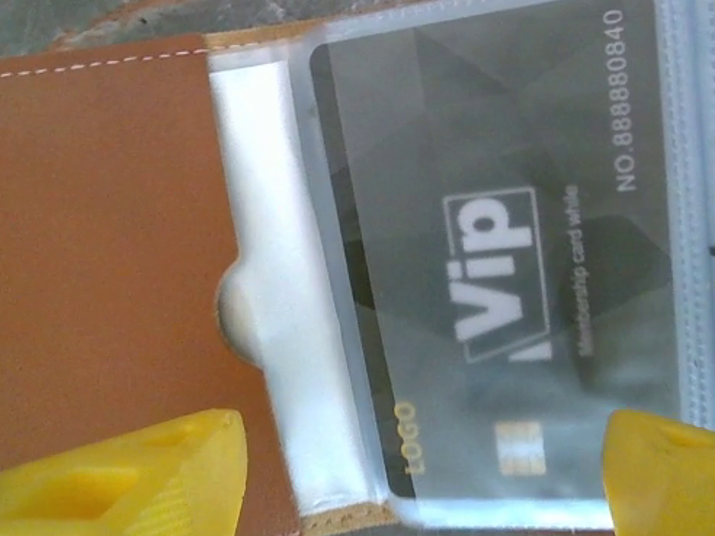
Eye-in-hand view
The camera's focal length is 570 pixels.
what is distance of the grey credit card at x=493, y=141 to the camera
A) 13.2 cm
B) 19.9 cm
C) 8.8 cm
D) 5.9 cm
C)
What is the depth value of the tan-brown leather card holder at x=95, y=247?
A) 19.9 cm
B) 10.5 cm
B)
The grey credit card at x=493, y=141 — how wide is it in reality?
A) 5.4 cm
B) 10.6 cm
A)
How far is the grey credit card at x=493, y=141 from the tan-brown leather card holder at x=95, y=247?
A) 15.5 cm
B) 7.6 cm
B)
